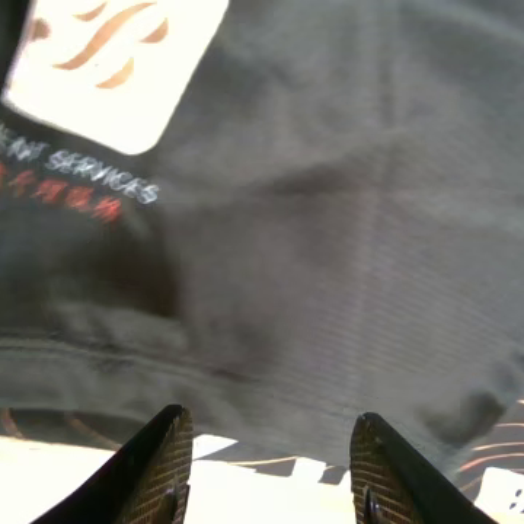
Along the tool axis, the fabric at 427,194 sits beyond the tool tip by 5.0 cm.
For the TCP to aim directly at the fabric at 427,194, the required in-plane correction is 4.1 cm right and 3.3 cm up.
